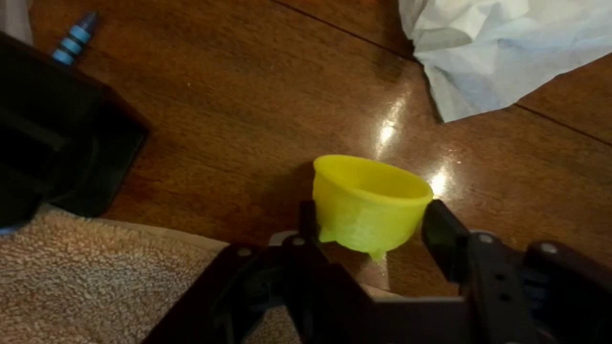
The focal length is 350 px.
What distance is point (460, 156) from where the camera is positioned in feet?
0.718

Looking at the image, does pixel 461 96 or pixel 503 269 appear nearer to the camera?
pixel 503 269

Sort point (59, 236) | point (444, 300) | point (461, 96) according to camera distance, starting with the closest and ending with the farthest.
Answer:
point (444, 300), point (59, 236), point (461, 96)

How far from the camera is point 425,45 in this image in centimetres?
19.7

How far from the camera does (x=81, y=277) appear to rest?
0.171 metres

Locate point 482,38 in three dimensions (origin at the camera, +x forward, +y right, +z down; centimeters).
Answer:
(19.9, 9.9, -7.7)

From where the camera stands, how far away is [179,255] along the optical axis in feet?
0.580

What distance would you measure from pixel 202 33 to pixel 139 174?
83 mm

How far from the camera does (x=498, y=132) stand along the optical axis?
0.739 feet

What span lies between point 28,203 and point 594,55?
31.2 cm

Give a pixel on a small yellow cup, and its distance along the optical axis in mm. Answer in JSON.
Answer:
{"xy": [367, 209], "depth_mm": 141}

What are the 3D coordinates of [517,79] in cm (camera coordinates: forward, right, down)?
(21.7, 12.9, -5.9)

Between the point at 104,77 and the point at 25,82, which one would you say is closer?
the point at 25,82

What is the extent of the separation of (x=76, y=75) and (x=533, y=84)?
24.5cm

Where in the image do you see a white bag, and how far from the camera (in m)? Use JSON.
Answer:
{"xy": [502, 57], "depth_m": 0.210}

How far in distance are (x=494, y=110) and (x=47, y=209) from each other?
258mm

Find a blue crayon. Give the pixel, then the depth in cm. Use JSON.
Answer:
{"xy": [73, 42], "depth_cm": 17.2}

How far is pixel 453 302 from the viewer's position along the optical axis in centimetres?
9.6

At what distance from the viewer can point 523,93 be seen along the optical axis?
21.9 centimetres

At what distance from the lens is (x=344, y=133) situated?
204 mm
